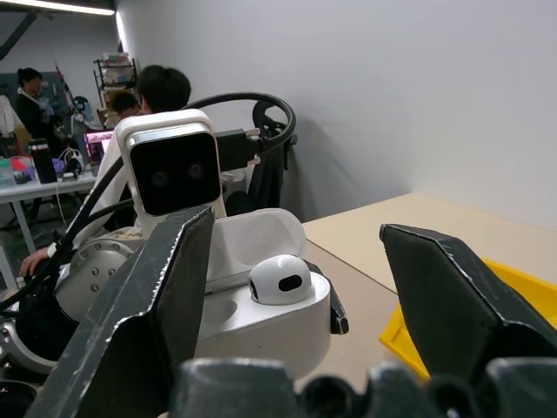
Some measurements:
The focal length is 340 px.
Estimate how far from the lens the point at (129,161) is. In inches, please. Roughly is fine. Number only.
6
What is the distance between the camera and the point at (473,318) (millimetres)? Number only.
63
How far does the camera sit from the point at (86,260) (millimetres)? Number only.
225
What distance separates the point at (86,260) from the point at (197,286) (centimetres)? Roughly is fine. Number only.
18
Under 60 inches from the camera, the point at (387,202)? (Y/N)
Y
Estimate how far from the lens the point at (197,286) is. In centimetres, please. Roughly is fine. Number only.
8
